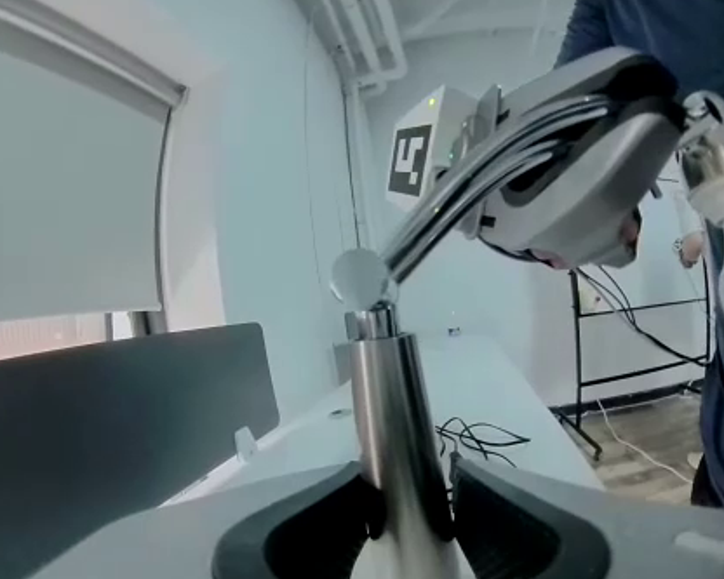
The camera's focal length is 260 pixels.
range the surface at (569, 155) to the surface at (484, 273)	5.6 ft.
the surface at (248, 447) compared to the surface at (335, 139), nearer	The surface at (248, 447).
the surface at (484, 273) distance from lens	5.4 ft.
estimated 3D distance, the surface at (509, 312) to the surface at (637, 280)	3.2 ft.
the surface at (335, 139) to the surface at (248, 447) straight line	5.3 ft.
